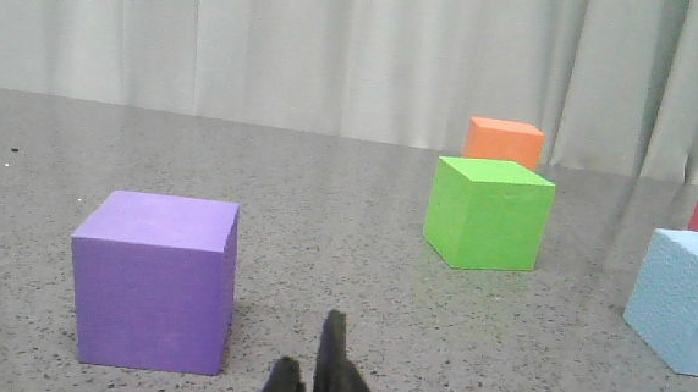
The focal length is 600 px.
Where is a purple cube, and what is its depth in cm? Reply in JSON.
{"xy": [157, 281], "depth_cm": 24.4}
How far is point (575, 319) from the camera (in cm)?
35.7
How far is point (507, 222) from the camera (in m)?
0.40
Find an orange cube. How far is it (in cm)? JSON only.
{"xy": [504, 141], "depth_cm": 57.5}
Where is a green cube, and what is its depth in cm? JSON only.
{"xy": [488, 213], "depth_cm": 39.2}
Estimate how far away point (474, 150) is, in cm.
58.7
